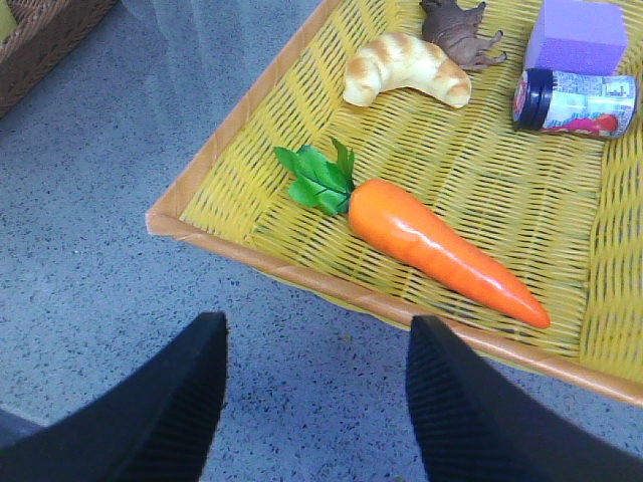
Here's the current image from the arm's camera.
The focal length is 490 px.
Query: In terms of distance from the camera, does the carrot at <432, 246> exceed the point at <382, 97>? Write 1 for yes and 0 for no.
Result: 0
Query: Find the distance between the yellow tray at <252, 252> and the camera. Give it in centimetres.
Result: It's about 25.1 centimetres away.
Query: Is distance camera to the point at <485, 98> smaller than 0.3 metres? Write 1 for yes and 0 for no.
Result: 0
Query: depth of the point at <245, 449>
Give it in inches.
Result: I'd say 10.7 inches.
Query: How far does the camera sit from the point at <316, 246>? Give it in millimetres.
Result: Around 332 millimetres.
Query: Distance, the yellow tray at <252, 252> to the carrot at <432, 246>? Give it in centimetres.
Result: My estimate is 11.5 centimetres.
